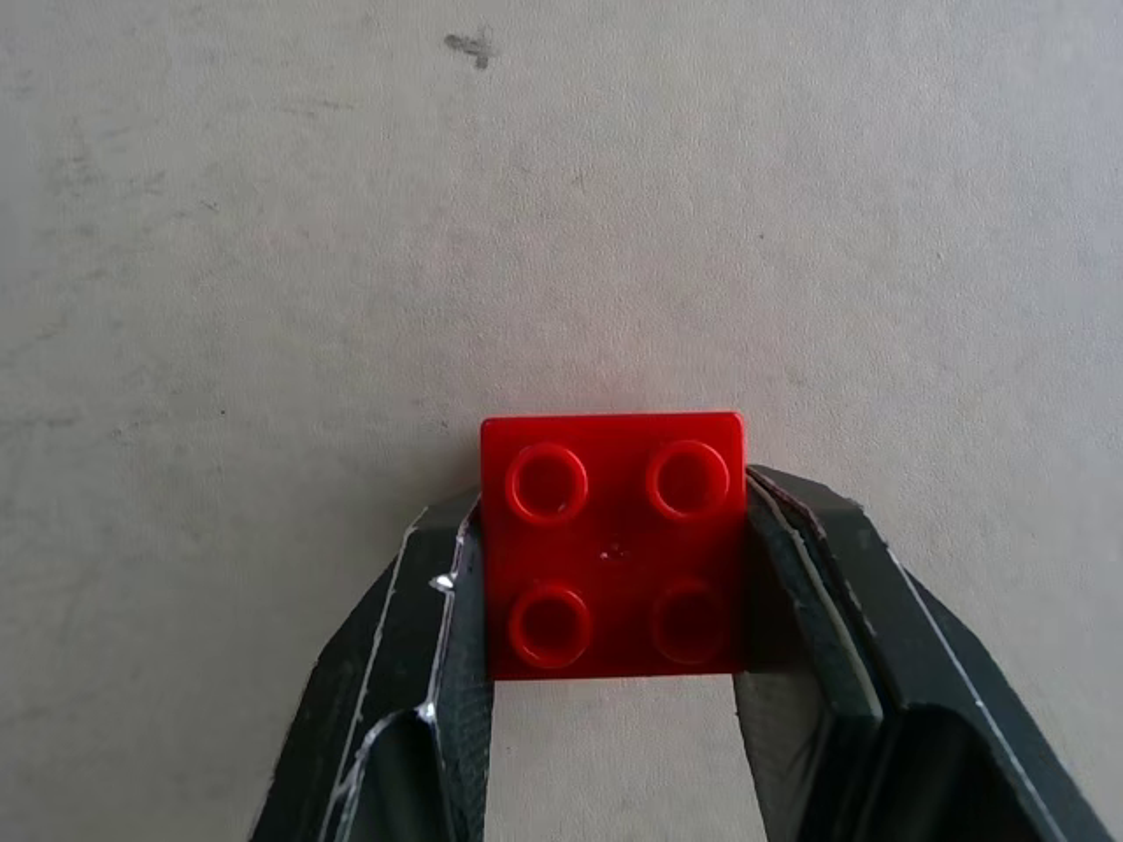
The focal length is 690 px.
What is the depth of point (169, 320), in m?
0.11
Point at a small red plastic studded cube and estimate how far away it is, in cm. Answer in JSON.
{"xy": [609, 541], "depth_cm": 8.1}
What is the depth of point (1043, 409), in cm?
12.1
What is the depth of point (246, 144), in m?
0.11
